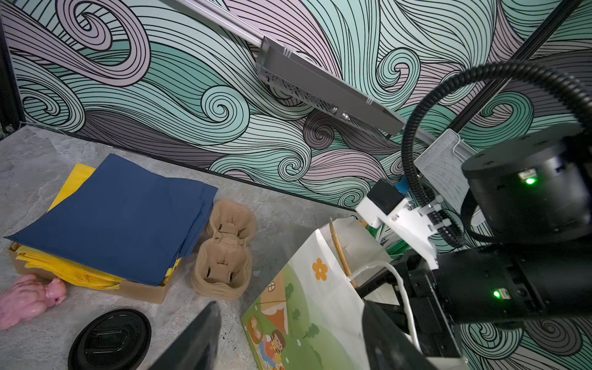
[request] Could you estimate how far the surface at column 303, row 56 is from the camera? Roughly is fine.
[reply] 549 mm
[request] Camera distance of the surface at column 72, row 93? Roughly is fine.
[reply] 504 mm
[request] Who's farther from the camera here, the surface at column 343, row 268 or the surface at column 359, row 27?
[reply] the surface at column 359, row 27
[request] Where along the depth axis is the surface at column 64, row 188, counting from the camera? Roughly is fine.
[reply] 360 mm
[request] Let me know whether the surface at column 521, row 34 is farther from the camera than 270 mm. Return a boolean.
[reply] true
